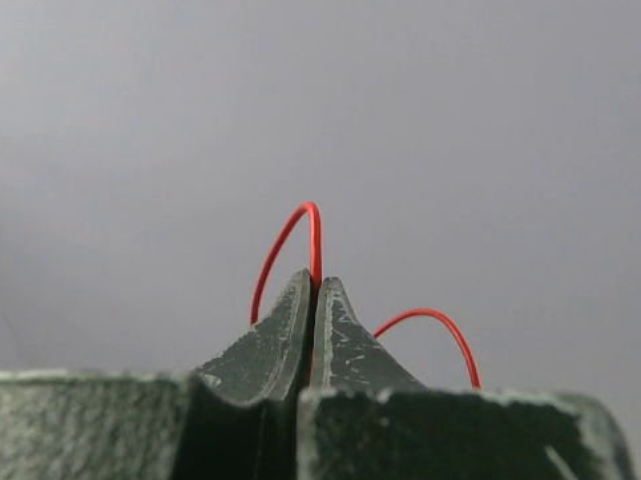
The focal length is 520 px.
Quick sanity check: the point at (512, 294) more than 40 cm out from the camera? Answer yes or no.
yes
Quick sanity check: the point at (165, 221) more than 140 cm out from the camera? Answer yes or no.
no
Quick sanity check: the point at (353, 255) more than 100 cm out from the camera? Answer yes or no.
no
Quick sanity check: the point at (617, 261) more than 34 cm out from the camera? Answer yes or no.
yes
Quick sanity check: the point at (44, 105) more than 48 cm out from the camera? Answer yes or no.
yes
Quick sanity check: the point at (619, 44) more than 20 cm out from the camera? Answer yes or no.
yes
